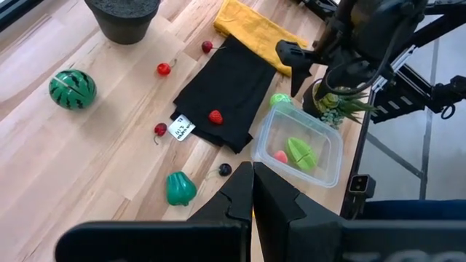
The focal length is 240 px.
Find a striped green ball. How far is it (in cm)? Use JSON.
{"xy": [71, 89], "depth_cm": 34.2}
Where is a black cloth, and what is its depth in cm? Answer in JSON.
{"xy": [233, 98], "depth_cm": 50.0}
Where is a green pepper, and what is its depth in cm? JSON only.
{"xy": [180, 188], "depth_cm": 38.1}
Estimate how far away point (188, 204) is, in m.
0.391
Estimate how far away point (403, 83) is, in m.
0.768
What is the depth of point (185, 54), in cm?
49.4
